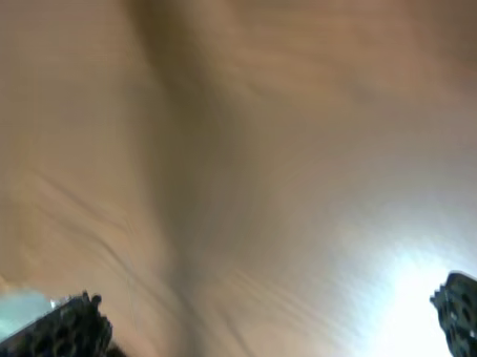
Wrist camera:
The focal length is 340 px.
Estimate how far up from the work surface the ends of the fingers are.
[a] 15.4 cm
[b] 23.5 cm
a
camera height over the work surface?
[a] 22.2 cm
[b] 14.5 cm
a
